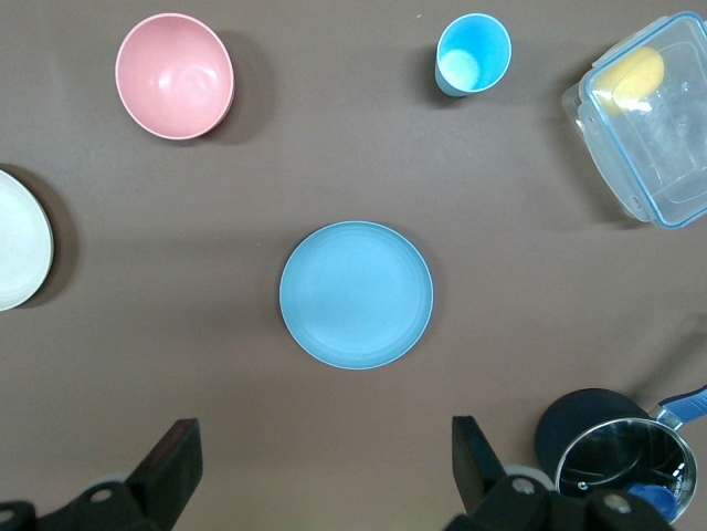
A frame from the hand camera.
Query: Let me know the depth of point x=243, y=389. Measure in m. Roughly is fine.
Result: 0.60 metres
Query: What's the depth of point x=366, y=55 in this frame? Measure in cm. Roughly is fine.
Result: 52 centimetres
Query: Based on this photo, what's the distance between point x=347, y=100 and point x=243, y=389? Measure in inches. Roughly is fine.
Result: 16 inches
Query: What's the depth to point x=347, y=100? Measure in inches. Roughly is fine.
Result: 21 inches
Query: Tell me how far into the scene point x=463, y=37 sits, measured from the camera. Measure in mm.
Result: 488 millimetres
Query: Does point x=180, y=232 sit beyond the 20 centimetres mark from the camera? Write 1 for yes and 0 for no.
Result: 1
